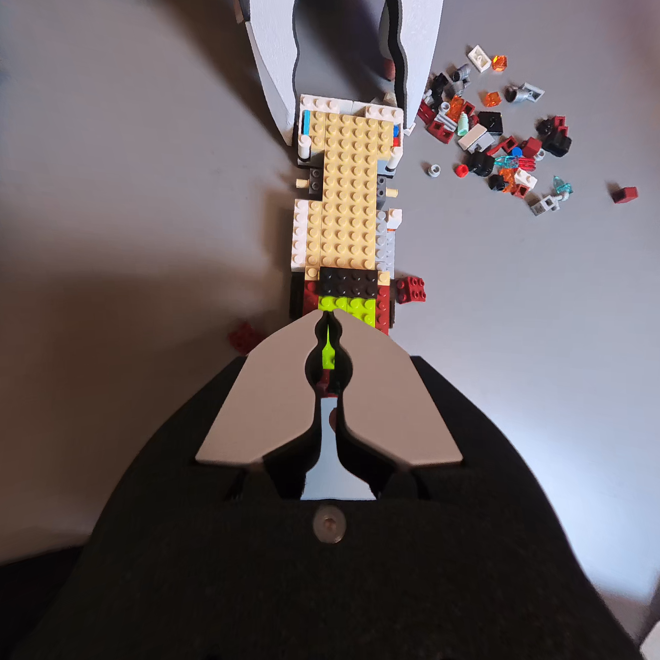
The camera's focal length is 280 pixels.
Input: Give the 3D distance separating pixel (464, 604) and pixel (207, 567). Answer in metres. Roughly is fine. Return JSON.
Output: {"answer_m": 0.04}
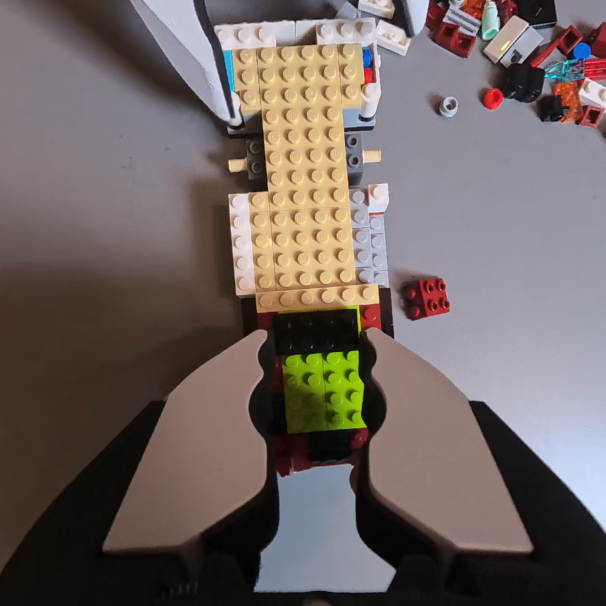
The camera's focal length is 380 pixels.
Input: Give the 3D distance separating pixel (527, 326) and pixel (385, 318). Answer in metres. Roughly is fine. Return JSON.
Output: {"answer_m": 0.07}
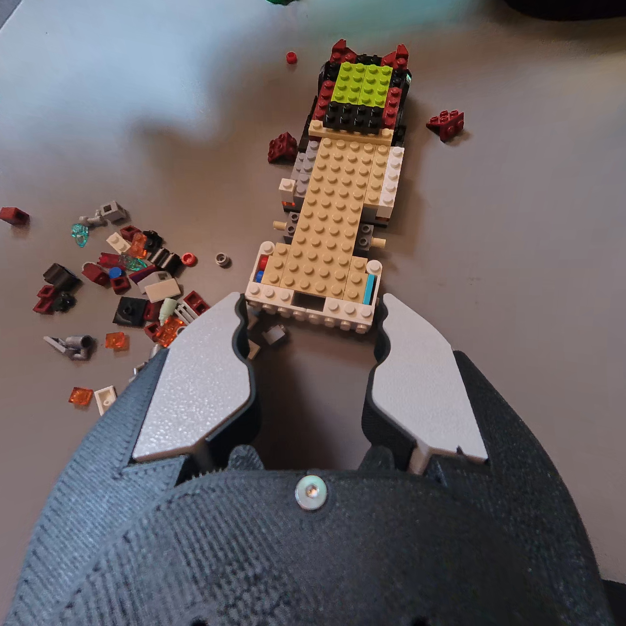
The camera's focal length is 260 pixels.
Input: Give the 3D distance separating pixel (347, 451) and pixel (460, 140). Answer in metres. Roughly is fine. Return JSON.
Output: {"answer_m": 0.20}
